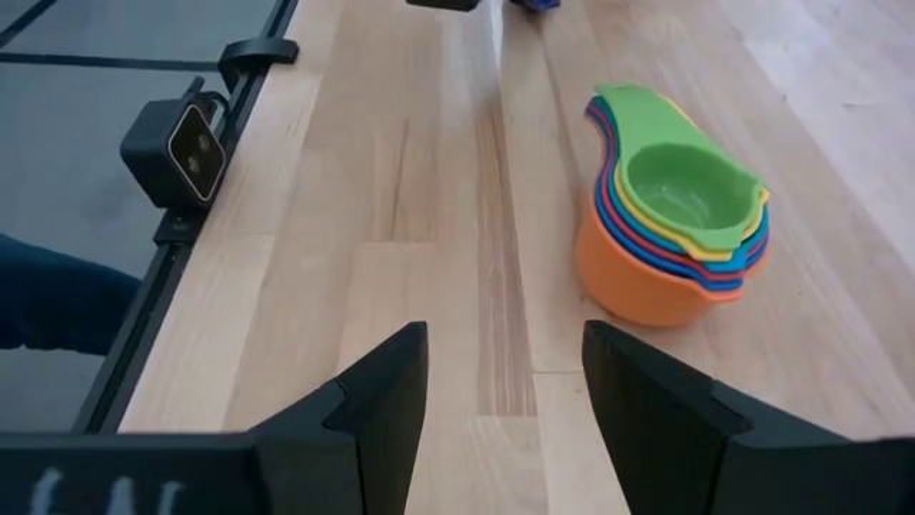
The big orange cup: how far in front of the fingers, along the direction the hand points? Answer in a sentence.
Depth-wise, along the approach, the big orange cup lies in front of the fingers by 9.8 centimetres.

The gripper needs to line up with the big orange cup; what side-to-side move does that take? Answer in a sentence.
The lateral move that lines the hand up with the big orange cup is 7.5 centimetres to the right.

